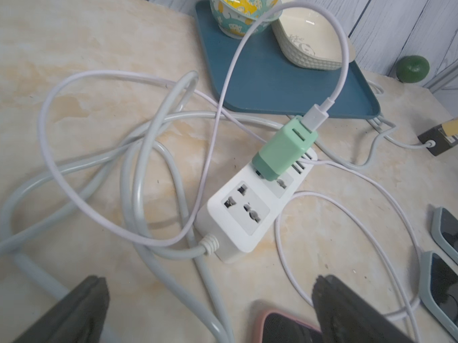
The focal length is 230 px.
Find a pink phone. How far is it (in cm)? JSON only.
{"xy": [277, 328], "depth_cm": 16.4}
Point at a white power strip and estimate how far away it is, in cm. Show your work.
Pixel: (237, 215)
Edges: (226, 183), (275, 219)
Size in pixels = √((275 - 226)² + (219 - 183)²) = 61 px
Physical size ≈ 4.8 cm
Distance from the camera = focal length × physical size / size in pixels = 230 × 4.8 / 61 = 18.1 cm
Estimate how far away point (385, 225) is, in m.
0.279
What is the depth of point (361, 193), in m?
0.294
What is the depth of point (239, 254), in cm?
16.5
